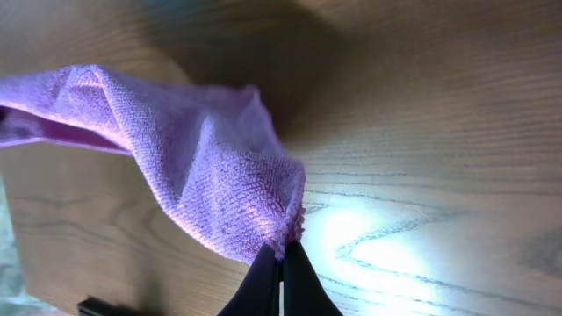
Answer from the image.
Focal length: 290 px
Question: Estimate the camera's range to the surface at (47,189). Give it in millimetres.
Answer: 589

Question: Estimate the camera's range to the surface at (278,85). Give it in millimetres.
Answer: 279

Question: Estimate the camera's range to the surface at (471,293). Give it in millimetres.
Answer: 217

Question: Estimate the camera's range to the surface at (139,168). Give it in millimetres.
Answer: 415

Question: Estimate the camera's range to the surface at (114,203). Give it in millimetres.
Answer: 462

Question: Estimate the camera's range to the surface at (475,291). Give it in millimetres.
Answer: 215

